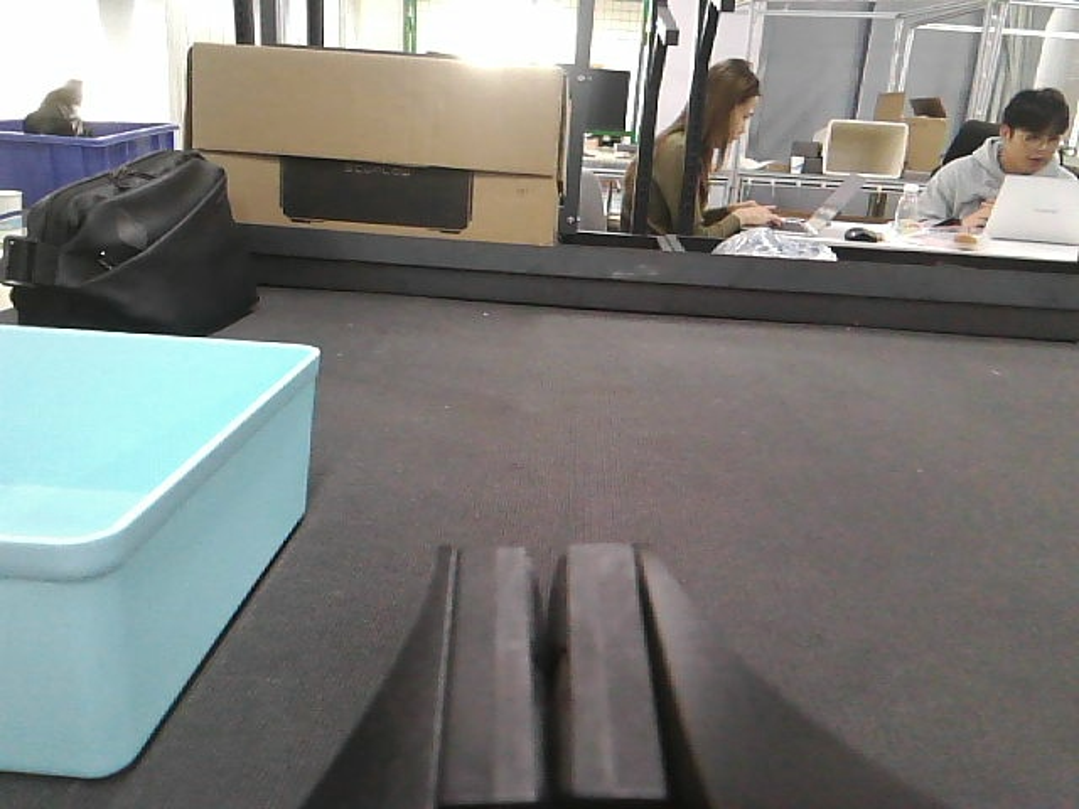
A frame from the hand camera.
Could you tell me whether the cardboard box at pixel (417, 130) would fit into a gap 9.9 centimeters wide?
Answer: no
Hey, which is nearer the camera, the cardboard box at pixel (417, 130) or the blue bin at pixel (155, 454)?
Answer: the blue bin
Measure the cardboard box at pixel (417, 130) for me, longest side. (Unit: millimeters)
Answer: 468 millimeters
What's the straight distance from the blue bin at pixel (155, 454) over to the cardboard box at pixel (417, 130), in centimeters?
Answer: 66.6 centimeters
